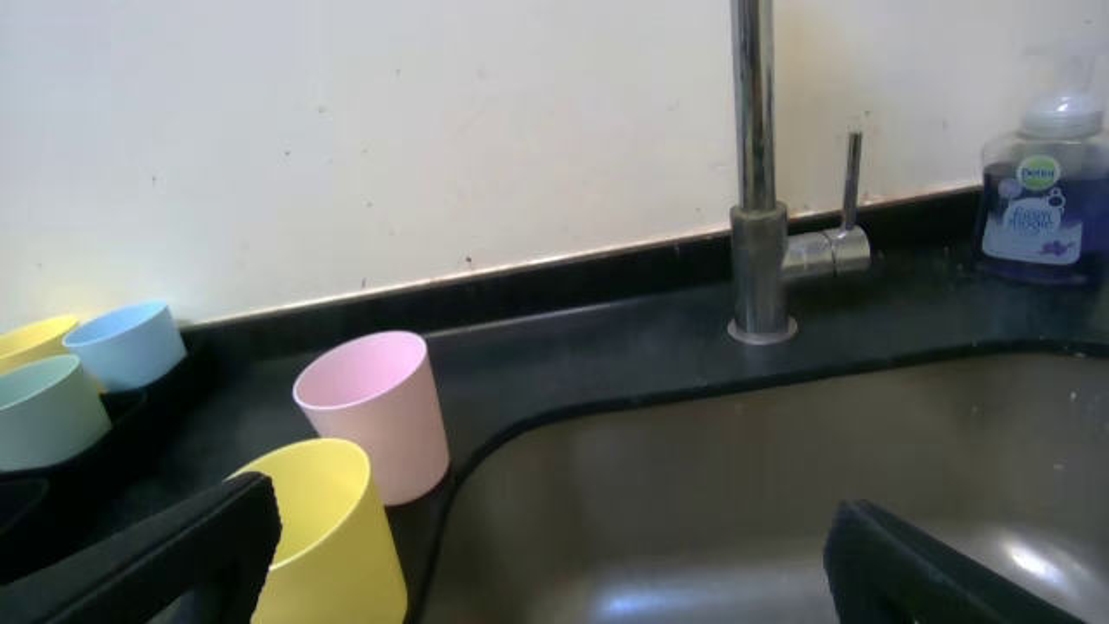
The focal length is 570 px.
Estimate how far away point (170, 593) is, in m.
0.070
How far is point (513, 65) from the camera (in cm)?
44.1
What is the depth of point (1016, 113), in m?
0.445
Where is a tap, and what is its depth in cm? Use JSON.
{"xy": [756, 191], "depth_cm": 36.9}
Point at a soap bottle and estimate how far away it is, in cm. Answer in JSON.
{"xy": [1044, 182], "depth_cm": 38.0}
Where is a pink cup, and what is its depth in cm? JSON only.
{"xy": [371, 411], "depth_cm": 29.5}
